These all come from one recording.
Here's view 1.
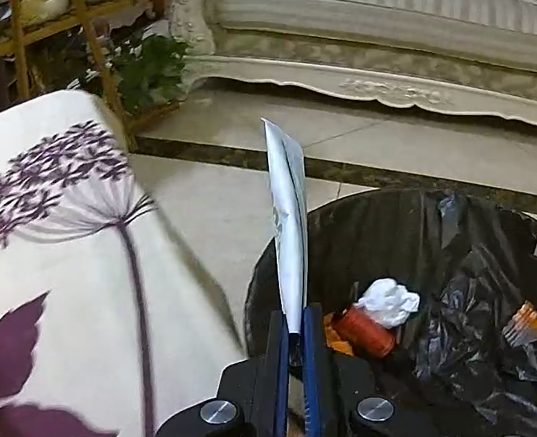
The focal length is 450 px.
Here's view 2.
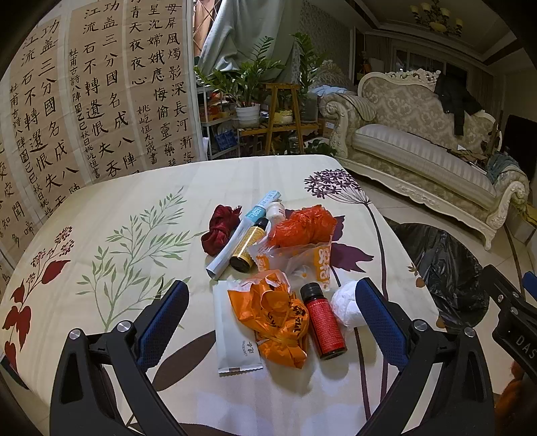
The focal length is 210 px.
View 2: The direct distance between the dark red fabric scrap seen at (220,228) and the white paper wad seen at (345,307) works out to 163 millimeters.
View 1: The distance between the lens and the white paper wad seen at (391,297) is 347 millimeters.
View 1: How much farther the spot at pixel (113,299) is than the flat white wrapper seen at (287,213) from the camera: 46 millimeters.
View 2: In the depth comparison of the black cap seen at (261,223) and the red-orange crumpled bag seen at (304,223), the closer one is the red-orange crumpled bag.
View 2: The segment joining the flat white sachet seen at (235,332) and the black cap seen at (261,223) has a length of 129 millimeters.
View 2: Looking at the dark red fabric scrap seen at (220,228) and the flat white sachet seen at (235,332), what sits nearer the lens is the flat white sachet.
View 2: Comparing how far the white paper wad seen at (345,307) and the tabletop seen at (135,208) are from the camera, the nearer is the white paper wad.
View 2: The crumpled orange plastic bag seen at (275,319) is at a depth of 145 millimeters.
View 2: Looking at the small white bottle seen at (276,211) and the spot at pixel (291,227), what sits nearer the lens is the spot at pixel (291,227).
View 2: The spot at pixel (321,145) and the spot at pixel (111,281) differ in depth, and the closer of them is the spot at pixel (111,281).
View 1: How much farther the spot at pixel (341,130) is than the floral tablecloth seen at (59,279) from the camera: 1273 millimeters.
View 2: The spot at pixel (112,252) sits 232 millimeters from the camera.
